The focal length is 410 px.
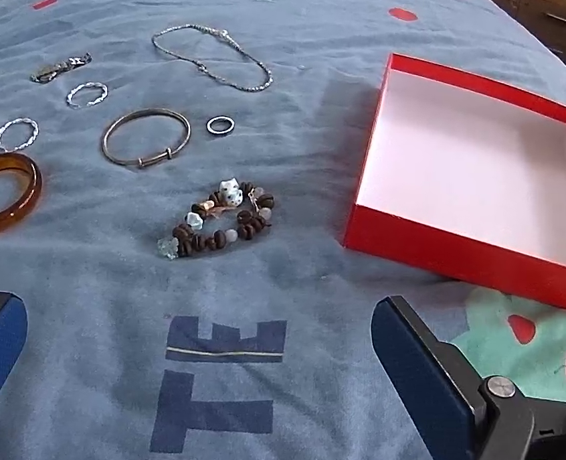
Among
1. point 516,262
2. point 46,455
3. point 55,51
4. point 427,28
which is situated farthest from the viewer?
point 427,28

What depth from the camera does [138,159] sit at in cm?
28.4

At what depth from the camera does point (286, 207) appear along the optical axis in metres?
0.26

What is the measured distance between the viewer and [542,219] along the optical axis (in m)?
0.28

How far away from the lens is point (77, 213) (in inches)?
9.80

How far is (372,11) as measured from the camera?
52.8 cm

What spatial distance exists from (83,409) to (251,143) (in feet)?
0.69

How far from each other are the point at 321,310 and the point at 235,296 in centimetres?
4.7

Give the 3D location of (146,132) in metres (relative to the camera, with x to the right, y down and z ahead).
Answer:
(-0.106, -0.075, 0.304)

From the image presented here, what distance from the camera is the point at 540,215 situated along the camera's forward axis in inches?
11.12

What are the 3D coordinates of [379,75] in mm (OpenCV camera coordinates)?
(102, -150, 388)

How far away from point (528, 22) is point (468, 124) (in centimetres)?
162.0

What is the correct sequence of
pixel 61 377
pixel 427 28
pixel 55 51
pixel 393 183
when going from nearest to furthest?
1. pixel 61 377
2. pixel 393 183
3. pixel 55 51
4. pixel 427 28

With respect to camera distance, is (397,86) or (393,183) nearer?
(393,183)

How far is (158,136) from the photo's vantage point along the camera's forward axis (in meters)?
0.30

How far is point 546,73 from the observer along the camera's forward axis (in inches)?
17.84

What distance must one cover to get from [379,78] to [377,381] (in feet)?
0.98

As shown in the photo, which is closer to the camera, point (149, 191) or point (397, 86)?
point (149, 191)

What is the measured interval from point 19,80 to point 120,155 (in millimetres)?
185

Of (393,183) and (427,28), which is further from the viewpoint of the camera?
(427,28)

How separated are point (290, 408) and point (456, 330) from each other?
10.0 centimetres

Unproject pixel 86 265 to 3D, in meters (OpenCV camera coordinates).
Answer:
(-0.114, 0.023, 0.223)

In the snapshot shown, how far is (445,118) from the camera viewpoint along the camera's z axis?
1.147 ft
